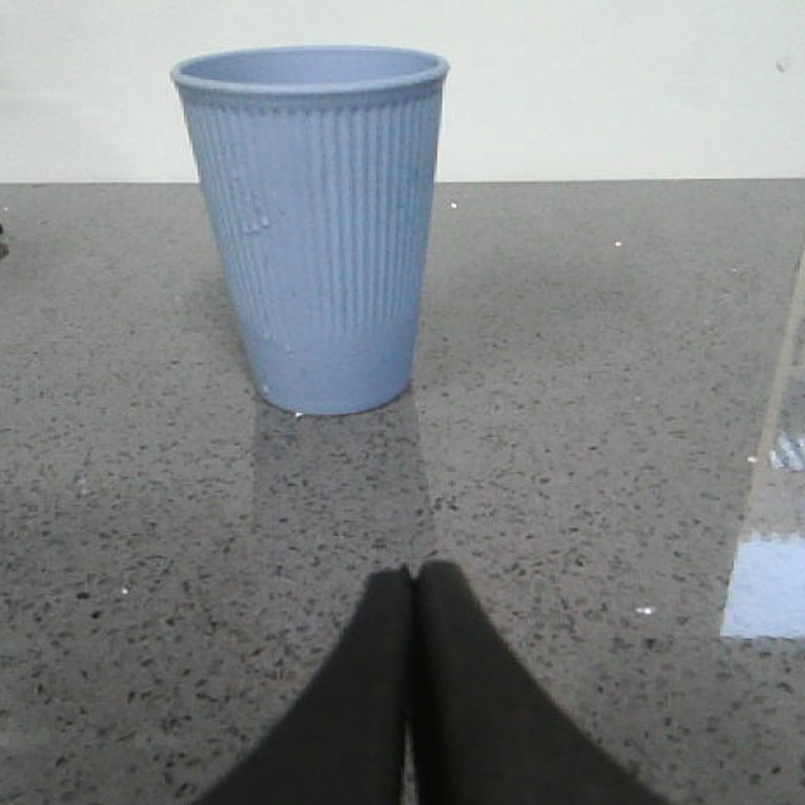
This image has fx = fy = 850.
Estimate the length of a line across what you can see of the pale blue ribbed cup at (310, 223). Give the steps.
Real size ~ 12.3 cm
Edge pixels: (310, 47), (310, 413)
Apparent size = 413 - 47 = 366 px
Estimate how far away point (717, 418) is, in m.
0.283
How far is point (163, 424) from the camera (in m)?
0.283
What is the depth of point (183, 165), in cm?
54.6
